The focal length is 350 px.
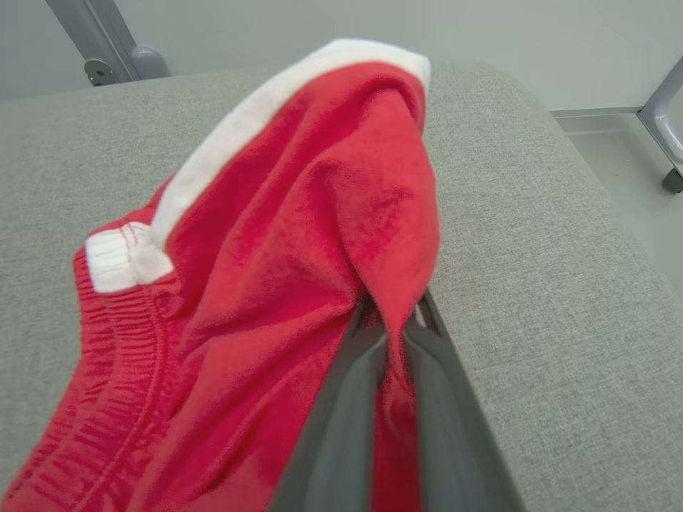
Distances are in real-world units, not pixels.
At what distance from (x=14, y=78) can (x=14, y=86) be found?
0.014 meters

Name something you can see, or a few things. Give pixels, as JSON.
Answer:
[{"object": "grey frame leg", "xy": [674, 142]}]

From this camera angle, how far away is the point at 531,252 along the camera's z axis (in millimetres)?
190

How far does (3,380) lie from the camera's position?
0.156 meters

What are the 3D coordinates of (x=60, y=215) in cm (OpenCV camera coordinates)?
(-14.8, -2.1, 19.7)

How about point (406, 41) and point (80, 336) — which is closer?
point (80, 336)

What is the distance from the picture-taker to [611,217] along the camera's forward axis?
203 millimetres

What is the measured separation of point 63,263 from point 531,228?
0.250 metres

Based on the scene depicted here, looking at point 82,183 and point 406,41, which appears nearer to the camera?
point 82,183

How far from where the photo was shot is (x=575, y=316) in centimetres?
17.2

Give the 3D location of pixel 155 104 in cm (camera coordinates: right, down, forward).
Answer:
(-12.6, -10.4, 25.0)

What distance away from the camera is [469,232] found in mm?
196

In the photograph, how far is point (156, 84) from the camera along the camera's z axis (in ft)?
0.864

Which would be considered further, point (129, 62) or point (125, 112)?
point (129, 62)

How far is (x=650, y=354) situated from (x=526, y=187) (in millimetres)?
117

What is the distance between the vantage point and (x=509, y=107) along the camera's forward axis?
0.875ft

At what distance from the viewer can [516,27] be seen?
547mm

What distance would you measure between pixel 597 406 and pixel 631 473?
0.030 metres
